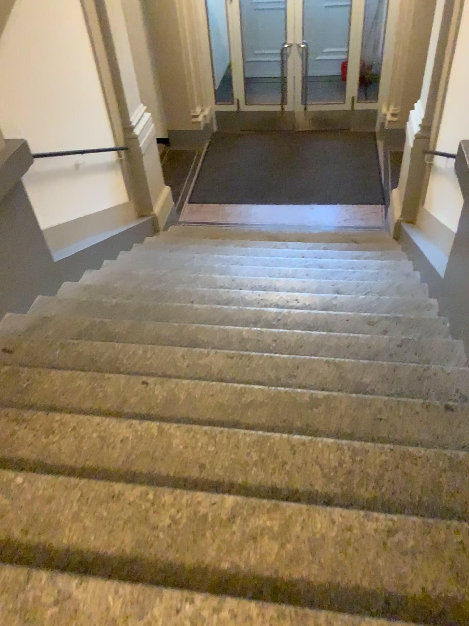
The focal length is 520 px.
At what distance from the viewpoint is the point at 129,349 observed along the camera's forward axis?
2693 millimetres

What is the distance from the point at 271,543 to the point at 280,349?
1377 millimetres

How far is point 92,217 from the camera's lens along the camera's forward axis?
179 inches

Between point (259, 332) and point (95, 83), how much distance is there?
298 centimetres

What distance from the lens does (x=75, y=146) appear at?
4.23 meters

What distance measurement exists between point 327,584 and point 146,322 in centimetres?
196

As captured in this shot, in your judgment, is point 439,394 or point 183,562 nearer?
point 183,562

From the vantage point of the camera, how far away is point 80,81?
425cm

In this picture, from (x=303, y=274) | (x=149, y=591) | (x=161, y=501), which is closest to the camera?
(x=149, y=591)

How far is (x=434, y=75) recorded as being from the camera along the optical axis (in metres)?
4.27

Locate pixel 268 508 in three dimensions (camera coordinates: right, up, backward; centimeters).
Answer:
(10, -60, -152)

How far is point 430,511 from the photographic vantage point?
1.58 metres

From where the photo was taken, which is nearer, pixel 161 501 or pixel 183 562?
pixel 183 562

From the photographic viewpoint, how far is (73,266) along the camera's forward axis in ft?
13.3

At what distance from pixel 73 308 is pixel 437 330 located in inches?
88.5

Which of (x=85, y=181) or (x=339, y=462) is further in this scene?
(x=85, y=181)

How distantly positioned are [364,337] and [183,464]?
1475 mm

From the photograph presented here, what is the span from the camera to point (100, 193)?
472 centimetres

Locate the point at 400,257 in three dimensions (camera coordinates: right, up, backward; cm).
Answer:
(148, 44, -458)

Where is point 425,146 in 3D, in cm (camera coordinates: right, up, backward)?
(168, 140, -453)

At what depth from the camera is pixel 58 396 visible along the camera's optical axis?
7.31ft

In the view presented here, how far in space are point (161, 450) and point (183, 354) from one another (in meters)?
0.84

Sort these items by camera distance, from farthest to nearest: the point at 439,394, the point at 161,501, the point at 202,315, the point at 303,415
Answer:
the point at 202,315 > the point at 439,394 > the point at 303,415 > the point at 161,501
